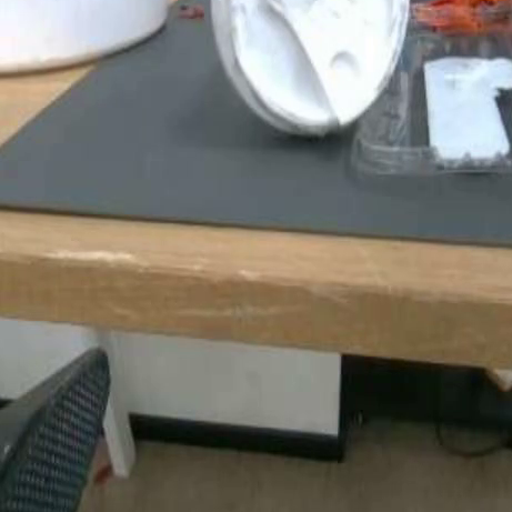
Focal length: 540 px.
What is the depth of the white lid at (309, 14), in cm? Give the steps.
Physical size ~ 8.3 cm
Endpoints: (212, 14), (407, 14)
Size in pixels = 407 - 212 = 195 px
Depth = focal length * physical size / size in pixels = 540 * 8.3 / 195 = 23.0 cm
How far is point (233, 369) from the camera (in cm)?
105.1
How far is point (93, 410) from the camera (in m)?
0.112
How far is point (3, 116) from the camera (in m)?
0.298
